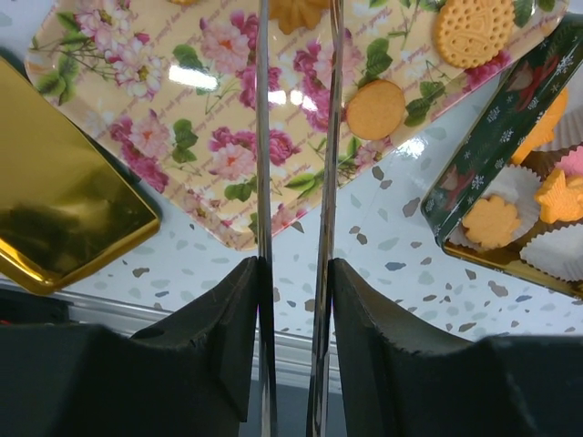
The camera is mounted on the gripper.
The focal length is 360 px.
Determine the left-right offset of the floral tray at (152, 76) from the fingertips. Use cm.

left 10.1 cm

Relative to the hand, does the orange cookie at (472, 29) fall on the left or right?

right

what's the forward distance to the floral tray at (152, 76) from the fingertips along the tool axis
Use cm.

approximately 15.5 cm

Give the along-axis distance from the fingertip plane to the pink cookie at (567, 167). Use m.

approximately 0.122 m

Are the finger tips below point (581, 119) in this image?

yes

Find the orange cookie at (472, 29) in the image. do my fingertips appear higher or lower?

lower

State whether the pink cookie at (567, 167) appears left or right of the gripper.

right

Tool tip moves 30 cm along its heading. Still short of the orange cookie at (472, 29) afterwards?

no

